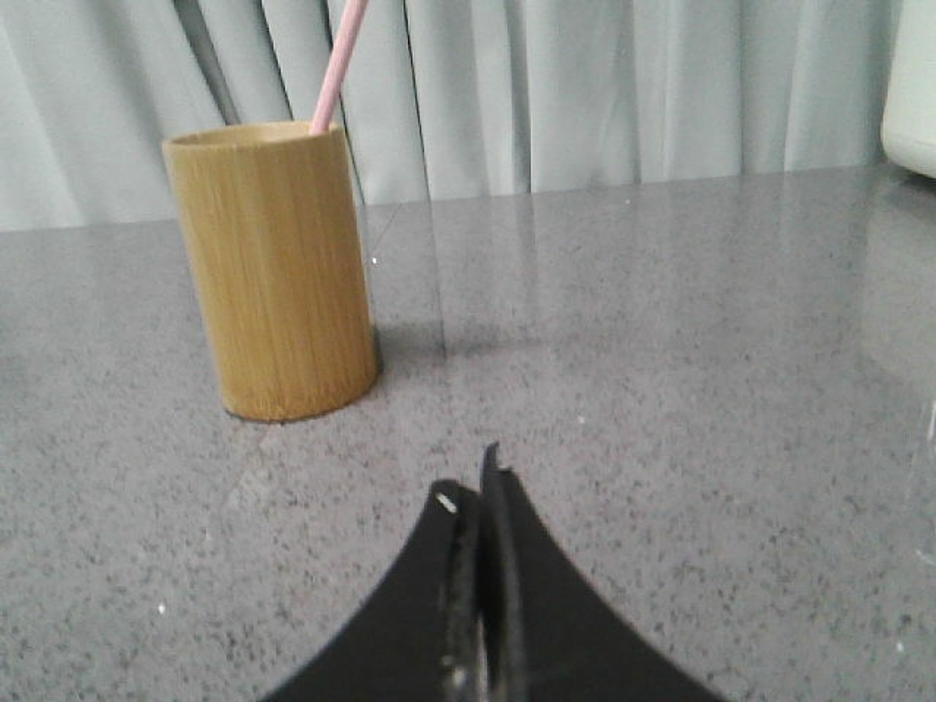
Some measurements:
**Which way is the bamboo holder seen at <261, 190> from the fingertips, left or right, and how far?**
Best guess: 0.091 metres left.

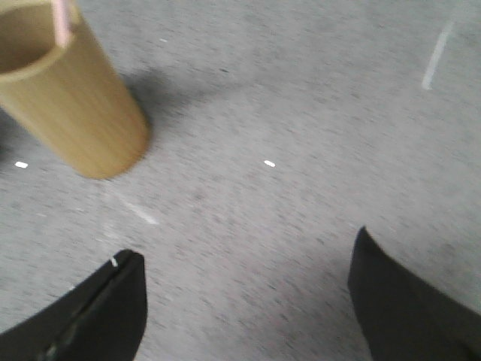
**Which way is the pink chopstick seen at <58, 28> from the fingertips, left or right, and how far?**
Best guess: 0.111 metres left.

